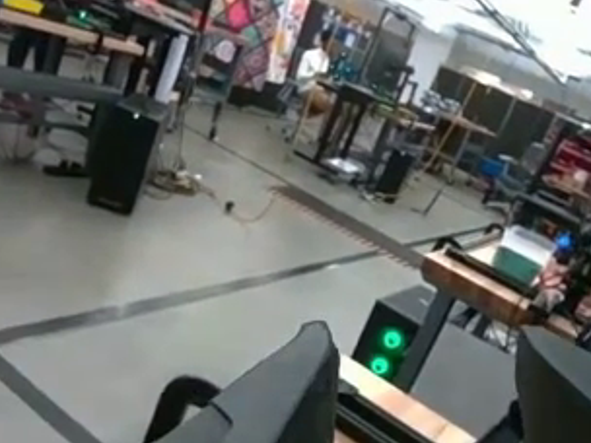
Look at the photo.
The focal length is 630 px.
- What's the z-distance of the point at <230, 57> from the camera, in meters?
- 6.060 m.
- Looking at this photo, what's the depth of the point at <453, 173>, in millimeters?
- 5831 mm.
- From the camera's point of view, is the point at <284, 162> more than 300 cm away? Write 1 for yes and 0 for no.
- 1
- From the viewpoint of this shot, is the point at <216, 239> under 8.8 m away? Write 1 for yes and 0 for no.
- 1
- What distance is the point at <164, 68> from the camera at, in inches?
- 176.6 in.
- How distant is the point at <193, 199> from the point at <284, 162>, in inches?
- 76.6 in.
